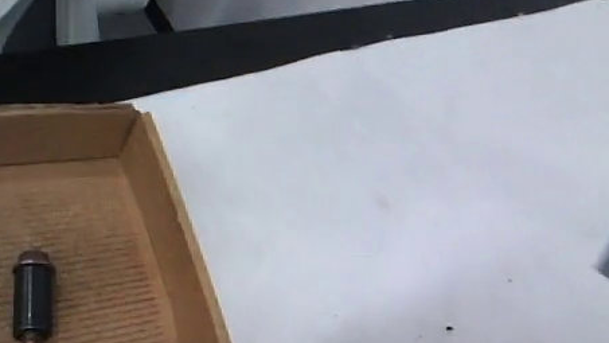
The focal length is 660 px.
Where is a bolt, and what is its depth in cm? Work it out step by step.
Position in the image: (34, 272)
Opposite edges: (14, 326), (53, 326)
Size in the image = 53 - 14 = 39 px
Actual size ≈ 1.8 cm
Depth = focal length · actual size / size in the image = 660 · 1.8 / 39 = 30.5 cm
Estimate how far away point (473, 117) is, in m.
0.542
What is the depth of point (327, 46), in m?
0.537
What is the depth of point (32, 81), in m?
0.423
